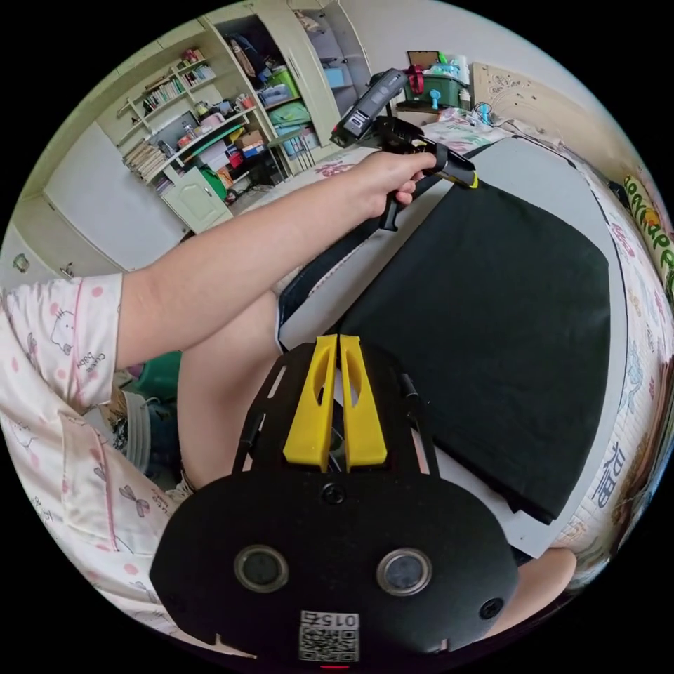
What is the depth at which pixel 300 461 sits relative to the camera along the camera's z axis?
0.059 metres

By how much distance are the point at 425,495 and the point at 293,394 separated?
6.2 cm

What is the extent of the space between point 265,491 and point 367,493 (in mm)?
28

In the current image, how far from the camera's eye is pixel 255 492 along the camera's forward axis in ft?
0.143

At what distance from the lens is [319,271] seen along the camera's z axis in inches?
11.62

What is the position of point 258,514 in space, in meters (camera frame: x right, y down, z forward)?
(-0.020, 0.046, 0.038)

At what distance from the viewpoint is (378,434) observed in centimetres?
6.6

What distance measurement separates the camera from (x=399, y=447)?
0.201 feet

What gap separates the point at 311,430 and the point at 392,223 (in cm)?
28.6

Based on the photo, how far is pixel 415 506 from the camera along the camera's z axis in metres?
0.040

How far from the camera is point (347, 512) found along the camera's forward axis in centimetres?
4.0

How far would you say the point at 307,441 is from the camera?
0.211 ft

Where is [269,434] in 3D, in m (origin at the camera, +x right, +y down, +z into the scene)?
(-0.024, 0.034, 0.066)

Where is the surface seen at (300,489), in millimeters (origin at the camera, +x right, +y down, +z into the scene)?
(-9, 40, 45)

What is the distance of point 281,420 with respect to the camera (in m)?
0.072
